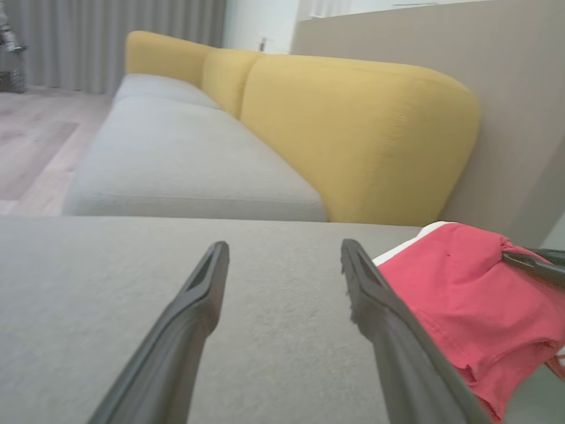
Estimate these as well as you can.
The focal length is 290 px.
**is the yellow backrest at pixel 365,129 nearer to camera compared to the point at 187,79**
Yep.

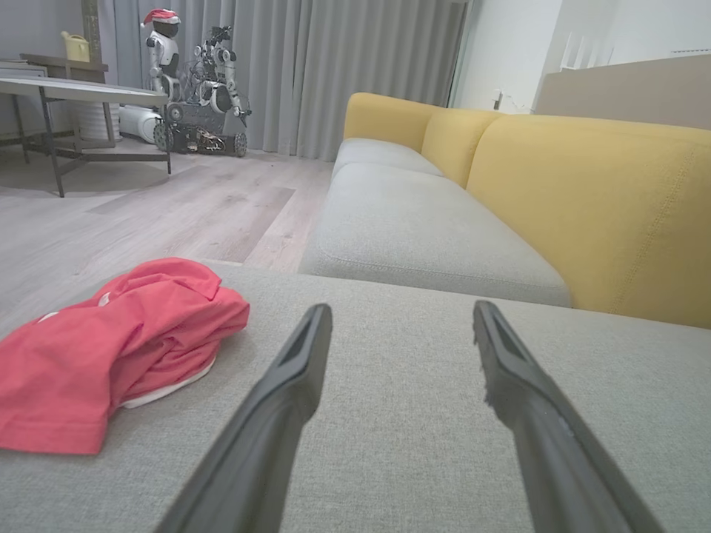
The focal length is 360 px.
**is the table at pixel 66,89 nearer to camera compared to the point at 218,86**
Yep.

